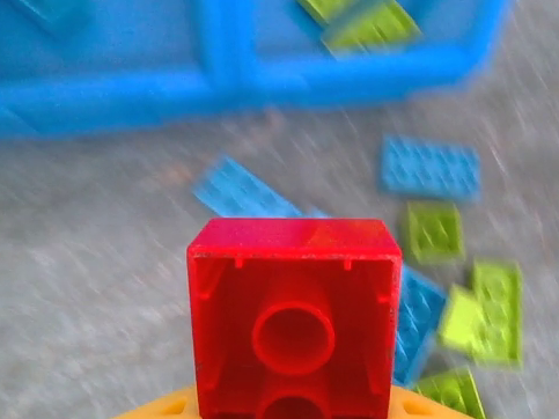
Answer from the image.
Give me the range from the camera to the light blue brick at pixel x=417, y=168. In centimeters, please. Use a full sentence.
From the viewpoint of this photo, the light blue brick at pixel x=417, y=168 is 29.1cm away.
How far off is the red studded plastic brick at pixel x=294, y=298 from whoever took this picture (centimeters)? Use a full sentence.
Measured from the camera, the red studded plastic brick at pixel x=294, y=298 is 6.5cm away.
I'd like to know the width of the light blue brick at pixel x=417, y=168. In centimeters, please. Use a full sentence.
The width across the light blue brick at pixel x=417, y=168 works out to 3.6cm.
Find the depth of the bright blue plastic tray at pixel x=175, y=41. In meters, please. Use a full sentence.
The bright blue plastic tray at pixel x=175, y=41 sits 0.298m from the camera.
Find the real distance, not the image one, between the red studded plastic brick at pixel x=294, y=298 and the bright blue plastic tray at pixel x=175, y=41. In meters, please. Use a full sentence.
The distance of the red studded plastic brick at pixel x=294, y=298 from the bright blue plastic tray at pixel x=175, y=41 is about 0.282m.
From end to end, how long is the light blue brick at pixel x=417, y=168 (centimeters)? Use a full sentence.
The physical length of the light blue brick at pixel x=417, y=168 comes to roughly 6.7cm.
